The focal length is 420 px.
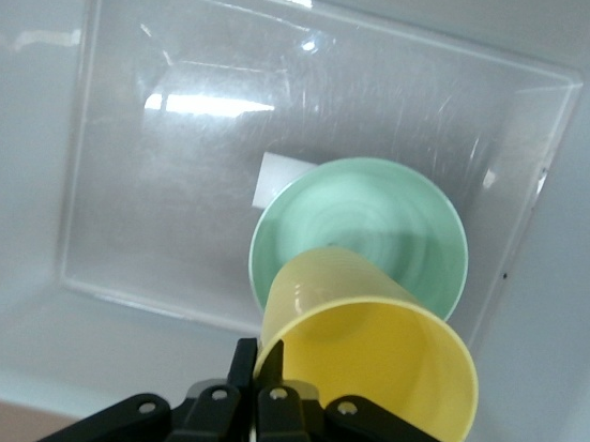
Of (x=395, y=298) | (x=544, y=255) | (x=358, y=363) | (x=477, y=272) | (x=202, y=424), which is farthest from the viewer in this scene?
(x=477, y=272)

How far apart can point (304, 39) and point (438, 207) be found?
0.128m

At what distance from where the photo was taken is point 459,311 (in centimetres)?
28.9

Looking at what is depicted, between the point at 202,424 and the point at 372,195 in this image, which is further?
the point at 372,195

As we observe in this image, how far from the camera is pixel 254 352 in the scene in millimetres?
147

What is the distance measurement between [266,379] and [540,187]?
0.227m

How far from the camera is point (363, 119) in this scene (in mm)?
262

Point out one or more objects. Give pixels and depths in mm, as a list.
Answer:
- box [3, 315]: 237 mm
- bowl [351, 224]: 276 mm
- cup [377, 352]: 201 mm

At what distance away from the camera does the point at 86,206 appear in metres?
0.277

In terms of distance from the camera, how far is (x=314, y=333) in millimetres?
223

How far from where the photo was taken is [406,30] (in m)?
0.250

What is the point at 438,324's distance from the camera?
147mm

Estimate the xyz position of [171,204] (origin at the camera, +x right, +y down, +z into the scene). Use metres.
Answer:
(-0.082, -0.011, 0.276)

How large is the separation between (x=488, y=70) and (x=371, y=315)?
0.545 feet

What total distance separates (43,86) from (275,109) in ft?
0.442

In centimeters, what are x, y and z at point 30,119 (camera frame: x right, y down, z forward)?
(-14.8, -5.7, 22.7)

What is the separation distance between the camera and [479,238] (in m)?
0.277

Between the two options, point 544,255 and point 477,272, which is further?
point 477,272
